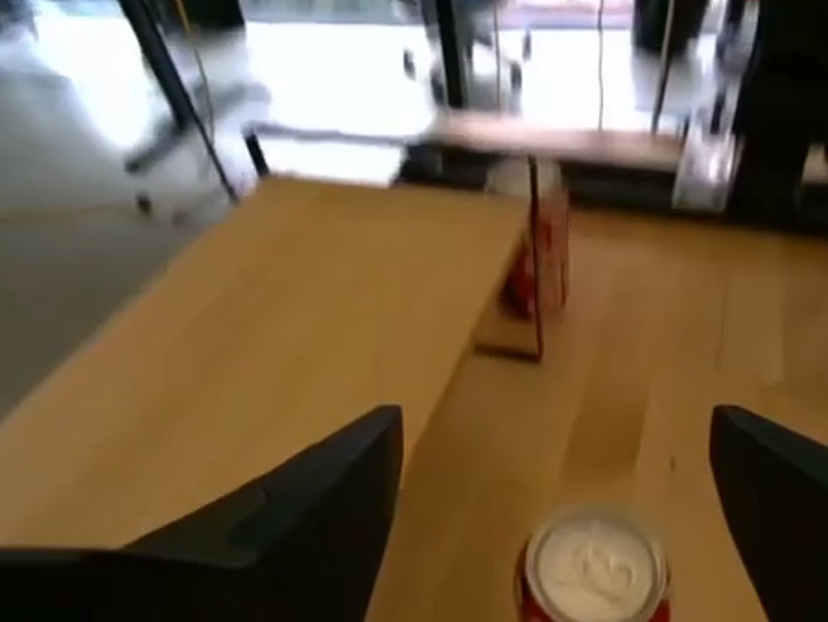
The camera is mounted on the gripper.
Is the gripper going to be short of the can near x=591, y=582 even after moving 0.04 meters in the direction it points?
Yes
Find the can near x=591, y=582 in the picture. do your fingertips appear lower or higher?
Higher
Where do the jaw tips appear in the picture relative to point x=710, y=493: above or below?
Above
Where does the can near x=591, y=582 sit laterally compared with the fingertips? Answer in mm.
25 millimeters to the right
